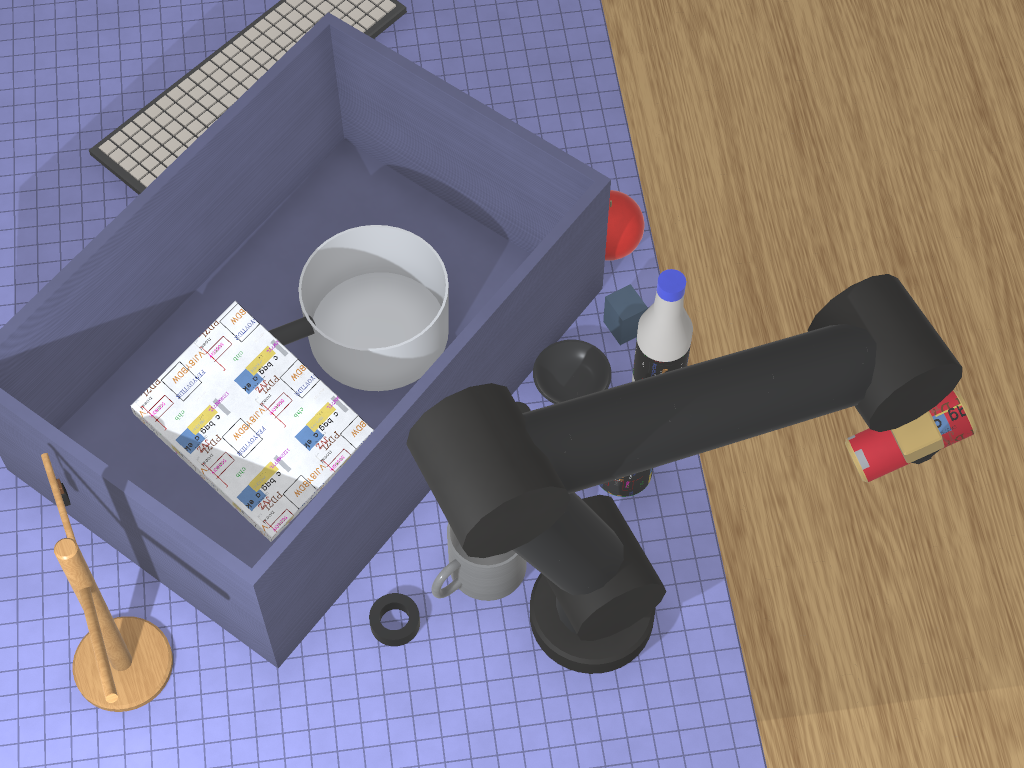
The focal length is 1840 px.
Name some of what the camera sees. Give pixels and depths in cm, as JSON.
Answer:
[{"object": "block", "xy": [623, 313], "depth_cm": 212.2}, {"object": "pot", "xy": [373, 307], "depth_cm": 218.3}]

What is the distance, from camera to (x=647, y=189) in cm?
326.1

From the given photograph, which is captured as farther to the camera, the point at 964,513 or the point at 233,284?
the point at 964,513

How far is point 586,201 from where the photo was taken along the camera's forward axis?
199.9 centimetres

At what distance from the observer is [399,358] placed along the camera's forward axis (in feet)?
6.804

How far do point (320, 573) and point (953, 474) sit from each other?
1403mm

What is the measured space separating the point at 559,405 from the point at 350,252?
2.078 ft

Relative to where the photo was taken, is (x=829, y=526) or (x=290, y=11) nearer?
(x=290, y=11)

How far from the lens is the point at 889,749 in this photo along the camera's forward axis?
274.9 centimetres

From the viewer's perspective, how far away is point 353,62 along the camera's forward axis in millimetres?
2155

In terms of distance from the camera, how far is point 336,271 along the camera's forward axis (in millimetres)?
2175

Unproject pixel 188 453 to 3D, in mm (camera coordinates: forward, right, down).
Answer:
(1929, -339, 73)

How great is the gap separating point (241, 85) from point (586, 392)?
2.018ft

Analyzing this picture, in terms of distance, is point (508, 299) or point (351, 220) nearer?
point (508, 299)

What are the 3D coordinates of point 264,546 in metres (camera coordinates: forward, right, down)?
(2.032, -0.273, 0.179)

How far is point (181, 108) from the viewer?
2319 mm

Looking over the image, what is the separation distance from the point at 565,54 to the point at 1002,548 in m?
1.118

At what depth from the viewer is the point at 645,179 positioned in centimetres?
327.1
